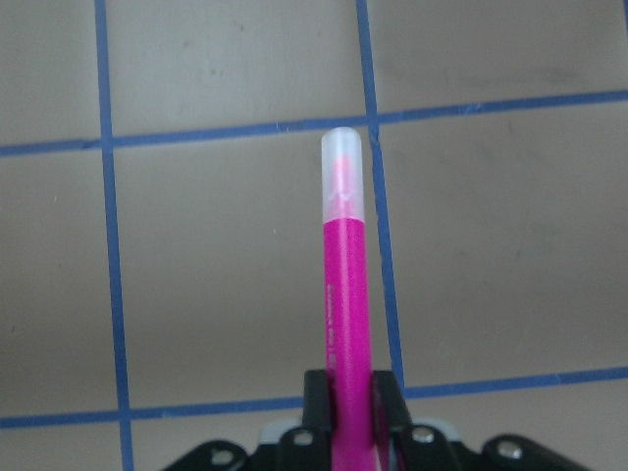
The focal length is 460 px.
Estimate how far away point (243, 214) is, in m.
0.405
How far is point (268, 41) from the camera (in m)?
0.414
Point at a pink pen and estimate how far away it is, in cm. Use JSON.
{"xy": [347, 331], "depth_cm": 15.5}
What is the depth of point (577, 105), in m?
0.402
